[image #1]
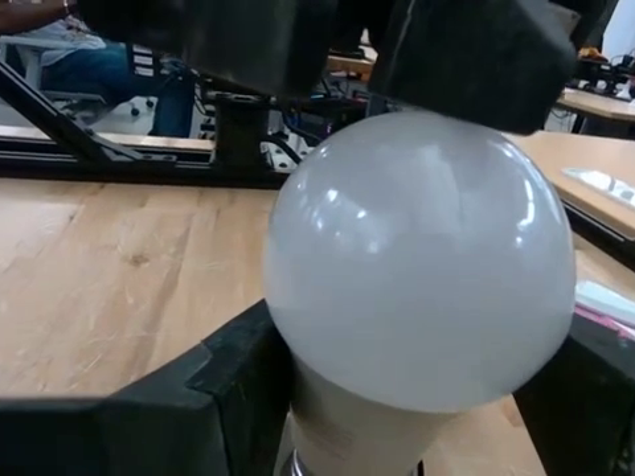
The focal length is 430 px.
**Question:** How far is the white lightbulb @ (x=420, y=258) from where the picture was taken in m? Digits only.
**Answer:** 0.061

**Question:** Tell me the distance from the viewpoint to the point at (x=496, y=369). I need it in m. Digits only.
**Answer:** 0.064

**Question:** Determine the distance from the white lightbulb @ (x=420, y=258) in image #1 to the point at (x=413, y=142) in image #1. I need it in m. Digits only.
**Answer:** 0.019

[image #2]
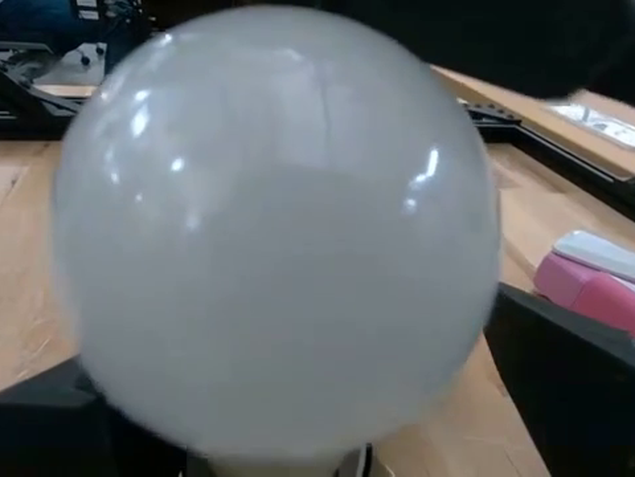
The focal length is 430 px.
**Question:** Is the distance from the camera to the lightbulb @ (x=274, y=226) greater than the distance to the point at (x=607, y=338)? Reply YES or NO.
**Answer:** NO

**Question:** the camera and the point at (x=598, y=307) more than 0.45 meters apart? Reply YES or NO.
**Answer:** NO

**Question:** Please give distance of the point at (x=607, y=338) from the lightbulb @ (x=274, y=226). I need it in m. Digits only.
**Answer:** 0.062

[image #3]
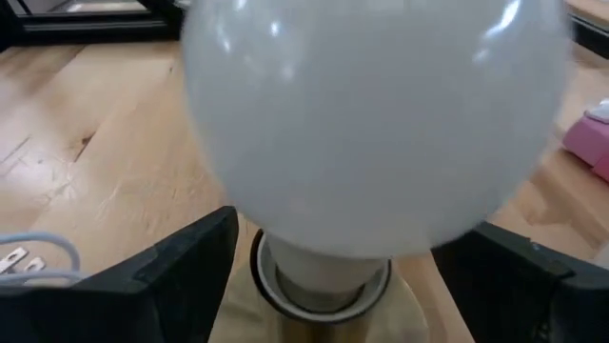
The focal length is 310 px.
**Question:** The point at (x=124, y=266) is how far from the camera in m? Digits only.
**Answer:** 0.065

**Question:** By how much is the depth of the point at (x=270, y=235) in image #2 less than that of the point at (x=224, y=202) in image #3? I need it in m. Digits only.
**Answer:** 0.147

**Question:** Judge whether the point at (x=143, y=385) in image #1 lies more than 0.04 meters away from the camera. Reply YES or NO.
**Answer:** YES

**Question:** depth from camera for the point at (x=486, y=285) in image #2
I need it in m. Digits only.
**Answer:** 0.066

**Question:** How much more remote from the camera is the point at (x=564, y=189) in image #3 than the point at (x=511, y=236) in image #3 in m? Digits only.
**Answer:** 0.130

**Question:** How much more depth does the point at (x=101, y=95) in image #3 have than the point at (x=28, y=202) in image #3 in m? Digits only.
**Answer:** 0.098

